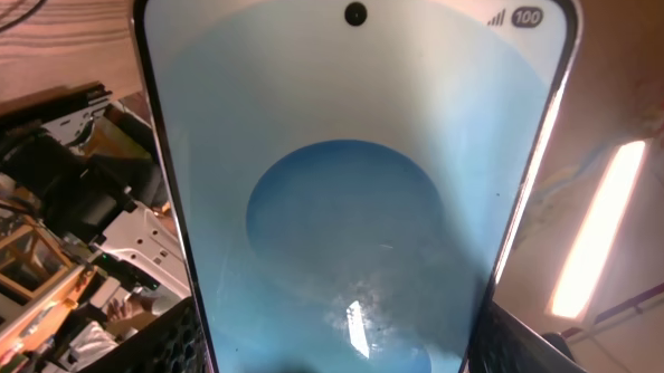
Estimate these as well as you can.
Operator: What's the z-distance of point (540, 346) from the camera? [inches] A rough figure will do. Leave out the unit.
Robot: 3
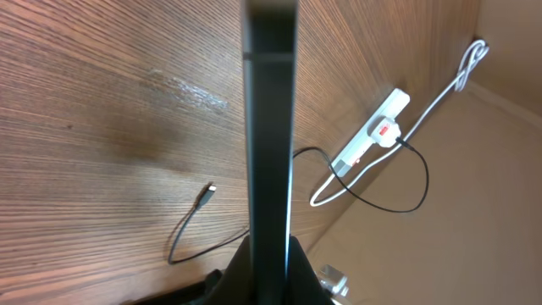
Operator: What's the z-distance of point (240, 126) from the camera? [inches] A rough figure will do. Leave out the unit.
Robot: 12
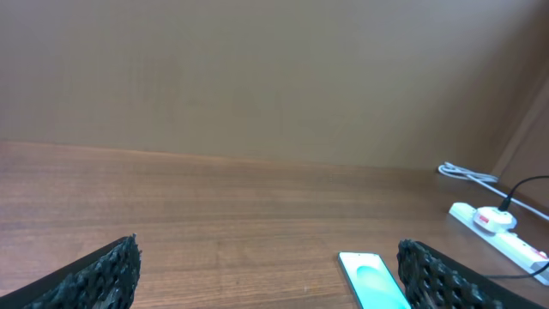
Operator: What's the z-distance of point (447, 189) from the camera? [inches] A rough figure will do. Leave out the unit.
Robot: 30
